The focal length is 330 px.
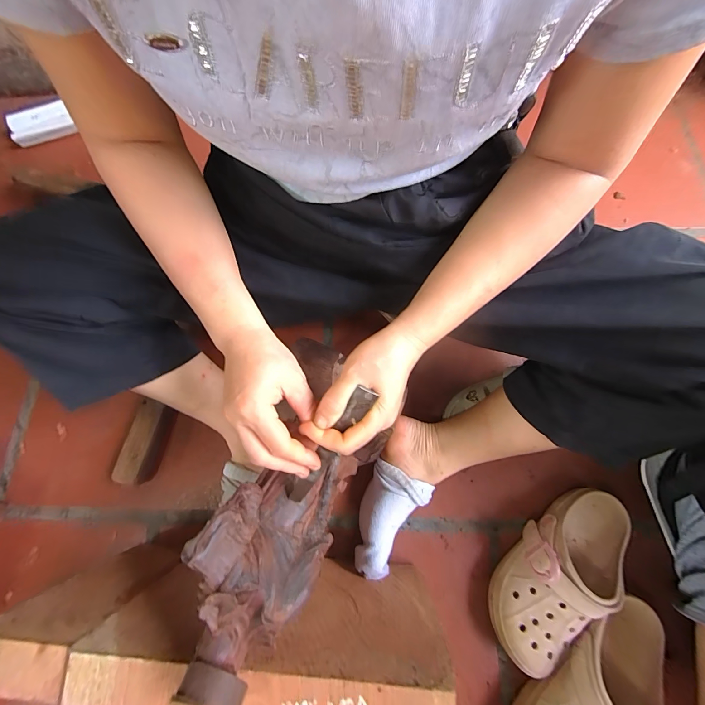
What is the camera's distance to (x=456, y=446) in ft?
1.467

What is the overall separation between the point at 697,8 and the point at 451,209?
0.158 meters

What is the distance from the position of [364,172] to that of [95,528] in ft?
2.081

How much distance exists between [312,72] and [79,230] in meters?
0.320

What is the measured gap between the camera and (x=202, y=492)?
0.520 meters

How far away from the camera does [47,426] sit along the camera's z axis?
21.78 inches

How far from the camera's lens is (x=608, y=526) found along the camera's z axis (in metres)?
0.455

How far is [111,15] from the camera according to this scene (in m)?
0.163

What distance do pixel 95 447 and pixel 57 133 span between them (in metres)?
0.726

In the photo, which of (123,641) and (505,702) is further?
(505,702)

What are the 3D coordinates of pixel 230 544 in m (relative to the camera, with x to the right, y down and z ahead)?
(-0.103, 0.163, 0.278)

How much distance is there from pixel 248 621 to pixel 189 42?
1.260 ft

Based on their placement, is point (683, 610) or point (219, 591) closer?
point (219, 591)

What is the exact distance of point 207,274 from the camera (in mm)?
299

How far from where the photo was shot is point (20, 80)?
0.761 m

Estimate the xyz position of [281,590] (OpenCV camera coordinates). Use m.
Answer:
(-0.061, 0.203, 0.280)

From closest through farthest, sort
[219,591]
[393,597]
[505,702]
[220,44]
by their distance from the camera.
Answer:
[220,44] → [219,591] → [393,597] → [505,702]

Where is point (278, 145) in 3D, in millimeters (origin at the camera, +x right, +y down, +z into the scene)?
(-50, -140, 222)

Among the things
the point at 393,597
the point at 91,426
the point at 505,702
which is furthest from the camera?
the point at 91,426

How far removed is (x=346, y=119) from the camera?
0.617 ft

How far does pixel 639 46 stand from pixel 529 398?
0.312 meters

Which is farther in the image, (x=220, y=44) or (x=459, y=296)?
(x=459, y=296)

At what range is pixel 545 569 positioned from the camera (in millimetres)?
406
